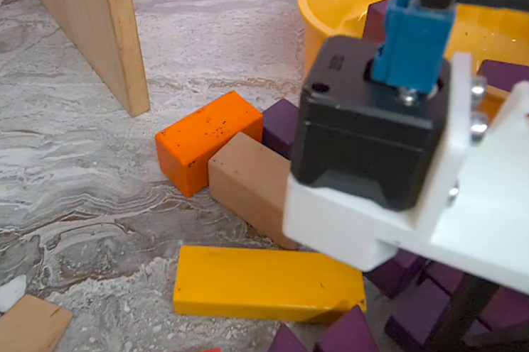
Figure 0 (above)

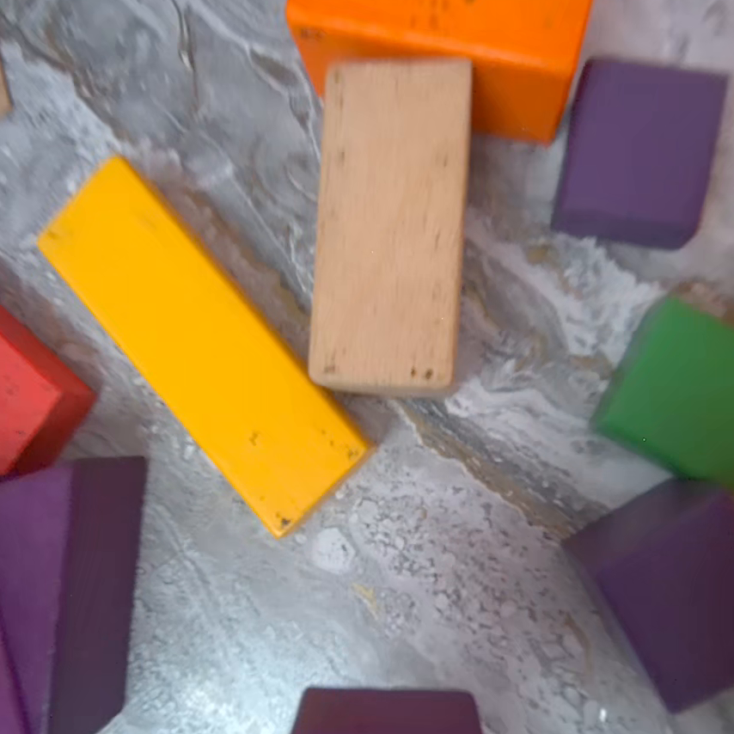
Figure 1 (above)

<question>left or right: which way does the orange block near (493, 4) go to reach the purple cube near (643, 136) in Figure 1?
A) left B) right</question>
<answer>B</answer>
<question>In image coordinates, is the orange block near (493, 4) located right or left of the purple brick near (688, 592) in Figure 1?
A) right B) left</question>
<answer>B</answer>
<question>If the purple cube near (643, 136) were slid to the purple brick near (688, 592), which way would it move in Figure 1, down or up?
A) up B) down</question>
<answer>B</answer>
